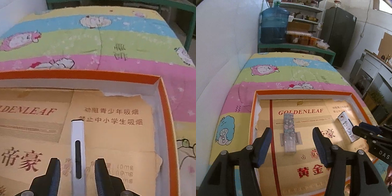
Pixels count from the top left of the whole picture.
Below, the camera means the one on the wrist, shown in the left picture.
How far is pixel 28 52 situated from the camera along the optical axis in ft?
1.04

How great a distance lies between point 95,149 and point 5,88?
17.7 cm

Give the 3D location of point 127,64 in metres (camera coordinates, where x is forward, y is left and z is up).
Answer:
(0.272, -0.050, 0.056)

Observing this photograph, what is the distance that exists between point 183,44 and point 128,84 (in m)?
1.58

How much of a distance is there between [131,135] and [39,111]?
0.373ft

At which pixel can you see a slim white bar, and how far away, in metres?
[78,159], 0.129 metres

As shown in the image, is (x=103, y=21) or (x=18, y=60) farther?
(x=103, y=21)

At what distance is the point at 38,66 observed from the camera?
27.4 centimetres

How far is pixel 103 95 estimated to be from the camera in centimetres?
21.5

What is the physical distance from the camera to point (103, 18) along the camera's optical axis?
1.463 feet

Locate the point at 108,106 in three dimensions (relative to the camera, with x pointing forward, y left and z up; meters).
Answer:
(0.202, -0.013, -0.010)

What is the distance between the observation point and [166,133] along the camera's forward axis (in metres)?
0.16

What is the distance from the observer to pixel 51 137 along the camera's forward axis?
0.17 metres

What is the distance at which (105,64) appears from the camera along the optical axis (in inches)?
10.68

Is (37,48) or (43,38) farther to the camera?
(43,38)

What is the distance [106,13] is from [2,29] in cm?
33.3

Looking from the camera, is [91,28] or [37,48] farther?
[91,28]

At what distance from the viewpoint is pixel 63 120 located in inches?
7.39
